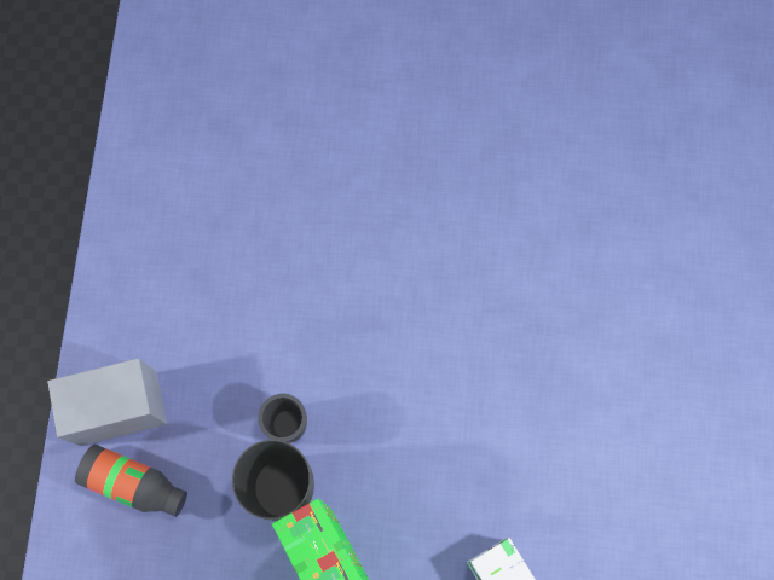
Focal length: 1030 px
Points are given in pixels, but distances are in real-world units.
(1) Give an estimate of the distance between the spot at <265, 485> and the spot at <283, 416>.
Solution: 8.0cm
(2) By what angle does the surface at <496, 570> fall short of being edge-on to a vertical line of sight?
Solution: 90°
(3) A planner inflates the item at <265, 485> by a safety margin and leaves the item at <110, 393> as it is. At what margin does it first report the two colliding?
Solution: 11.5cm
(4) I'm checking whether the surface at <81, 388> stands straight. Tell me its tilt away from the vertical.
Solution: 90°
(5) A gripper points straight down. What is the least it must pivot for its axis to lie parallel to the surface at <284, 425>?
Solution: 90°
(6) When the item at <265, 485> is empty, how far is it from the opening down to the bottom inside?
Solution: 11.7cm
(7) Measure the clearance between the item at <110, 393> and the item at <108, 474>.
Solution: 0.6cm
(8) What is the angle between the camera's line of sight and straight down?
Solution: 15°
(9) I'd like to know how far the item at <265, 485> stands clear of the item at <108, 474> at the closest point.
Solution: 7.0cm
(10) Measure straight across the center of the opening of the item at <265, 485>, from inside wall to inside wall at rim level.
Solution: 7.8cm
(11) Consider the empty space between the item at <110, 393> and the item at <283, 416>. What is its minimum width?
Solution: 11.4cm
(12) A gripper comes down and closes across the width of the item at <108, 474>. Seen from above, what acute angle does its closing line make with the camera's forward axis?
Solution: 22°
